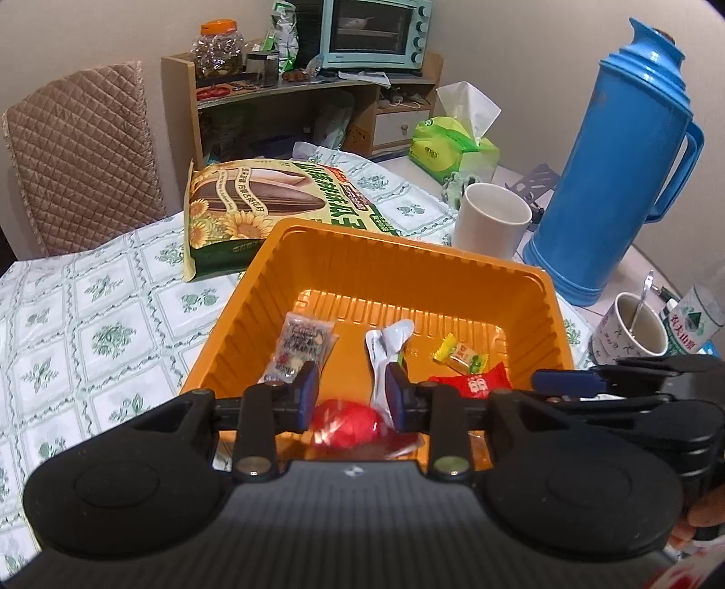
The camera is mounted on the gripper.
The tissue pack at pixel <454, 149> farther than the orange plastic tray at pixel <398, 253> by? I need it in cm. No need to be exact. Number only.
18
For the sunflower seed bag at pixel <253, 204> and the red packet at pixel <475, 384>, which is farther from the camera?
sunflower seed bag
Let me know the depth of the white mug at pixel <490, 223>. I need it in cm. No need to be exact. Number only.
33
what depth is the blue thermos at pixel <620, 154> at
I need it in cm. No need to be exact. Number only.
25
